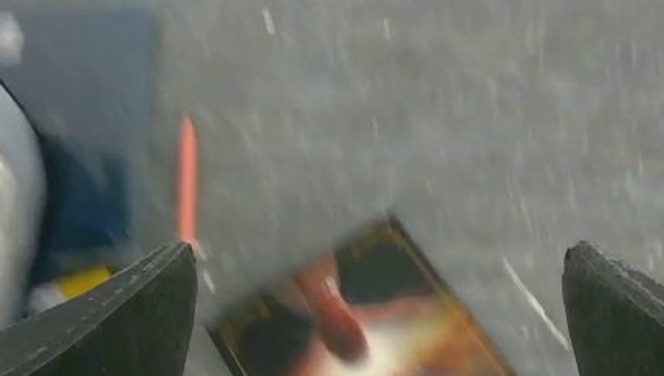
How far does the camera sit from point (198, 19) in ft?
1.847

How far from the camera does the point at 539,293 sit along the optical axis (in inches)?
17.39

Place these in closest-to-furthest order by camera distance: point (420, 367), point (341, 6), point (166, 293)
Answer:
1. point (166, 293)
2. point (420, 367)
3. point (341, 6)

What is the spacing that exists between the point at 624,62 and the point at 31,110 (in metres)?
0.467

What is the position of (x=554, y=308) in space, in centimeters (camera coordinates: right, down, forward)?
(14.9, 8.1, 43.7)

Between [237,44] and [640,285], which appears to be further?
[237,44]

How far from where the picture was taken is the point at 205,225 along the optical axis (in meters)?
0.479

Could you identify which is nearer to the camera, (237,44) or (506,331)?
(506,331)

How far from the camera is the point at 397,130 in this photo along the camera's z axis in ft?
1.655

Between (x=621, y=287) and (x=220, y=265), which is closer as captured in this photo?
(x=621, y=287)

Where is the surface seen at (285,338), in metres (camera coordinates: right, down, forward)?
(-0.029, 0.097, 0.439)

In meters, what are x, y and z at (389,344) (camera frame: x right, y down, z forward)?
(0.038, 0.101, 0.433)

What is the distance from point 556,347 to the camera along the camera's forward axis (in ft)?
1.396

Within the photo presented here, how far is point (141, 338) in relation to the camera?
0.386ft

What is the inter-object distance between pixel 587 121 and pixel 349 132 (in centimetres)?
18.3

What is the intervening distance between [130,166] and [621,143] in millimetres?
366

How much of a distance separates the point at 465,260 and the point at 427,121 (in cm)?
11.4

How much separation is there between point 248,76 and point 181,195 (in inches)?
4.39

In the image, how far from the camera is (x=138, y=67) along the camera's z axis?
0.544m

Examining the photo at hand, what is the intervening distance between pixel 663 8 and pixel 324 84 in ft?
0.968

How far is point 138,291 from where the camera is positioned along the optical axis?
0.117 meters

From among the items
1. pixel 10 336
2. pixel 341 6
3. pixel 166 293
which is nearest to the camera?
pixel 10 336

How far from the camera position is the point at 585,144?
19.26 inches
